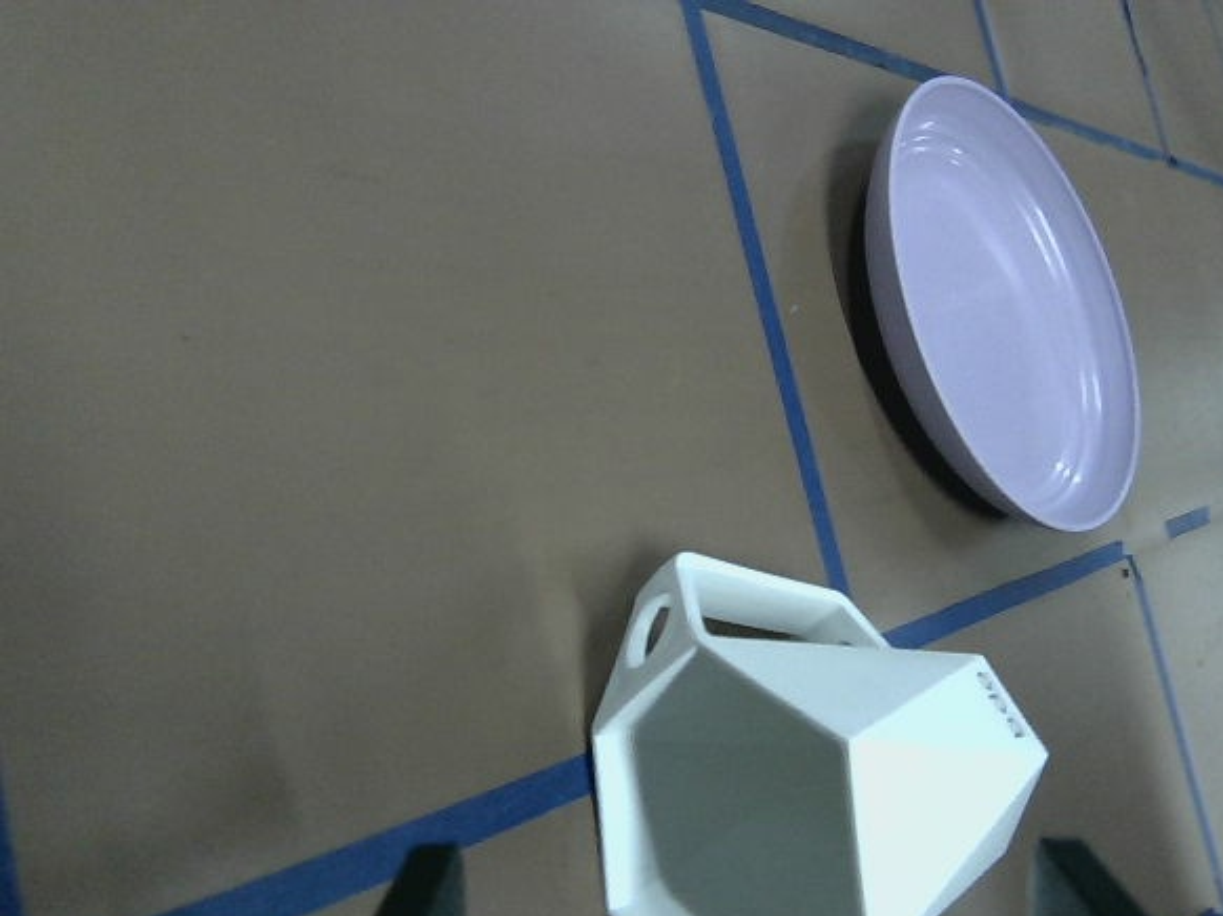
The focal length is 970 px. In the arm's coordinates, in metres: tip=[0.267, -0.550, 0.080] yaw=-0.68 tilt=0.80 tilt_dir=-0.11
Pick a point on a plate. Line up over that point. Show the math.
Plate: at (997, 303)
Spot straight below the gripper: (498, 843)
Offset right in the picture ≈ 0.248 m
Offset up in the picture ≈ 0.221 m
Picture right, in the arm's axes = (cos(yaw), sin(yaw)) = (cos(-0.68), sin(-0.68)) = (0.778, -0.629)
Picture up, in the arm's axes = (-sin(yaw), cos(yaw)) = (0.629, 0.778)
Move = offset right · picture right + offset up · picture up = 0.248 · (0.778, -0.629) + 0.221 · (0.629, 0.778) = (0.332, 0.016) m
Target = tip + move = (0.267, -0.550) + (0.332, 0.016) = (0.599, -0.534) m
Distance to move = √(0.332² + 0.016²) = 0.332 m
Lined up before the move (within 0.02 m)? 0.332 ≥ 0.02, so no
